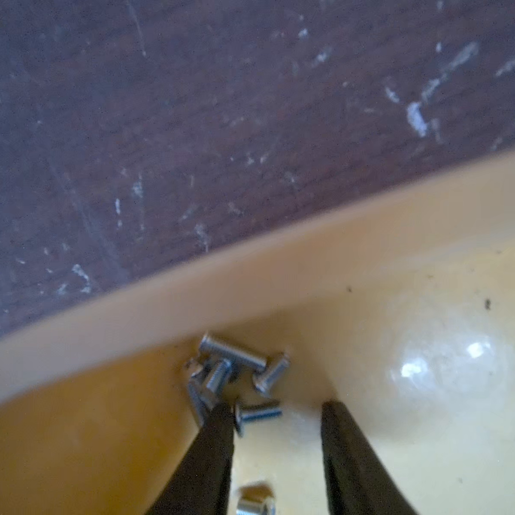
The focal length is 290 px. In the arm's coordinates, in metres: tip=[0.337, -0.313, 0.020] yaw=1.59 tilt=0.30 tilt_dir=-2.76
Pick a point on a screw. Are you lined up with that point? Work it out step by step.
Screw: pixel (266, 380)
Spot straight below the gripper: (273, 416)
Offset right in the picture ~ -0.002 m
Offset up in the picture ~ 0.013 m
Picture right, in the arm's axes = (cos(yaw), sin(yaw)) = (cos(1.59), sin(1.59)) = (-0.019, 1.000)
Picture up, in the arm's axes = (-sin(yaw), cos(yaw)) = (-1.000, -0.019)
Move = offset right * picture right + offset up * picture up = -0.002 * (-0.019, 1.000) + 0.013 * (-1.000, -0.019) = (-0.013, -0.002) m
New position = tip + move = (0.337, -0.313) + (-0.013, -0.002) = (0.324, -0.315) m
Length of the move = sqrt((-0.013)**2 + (-0.002)**2) = 0.013 m
Lined up (within 0.02 m)? 0.013 < 0.02, so yes
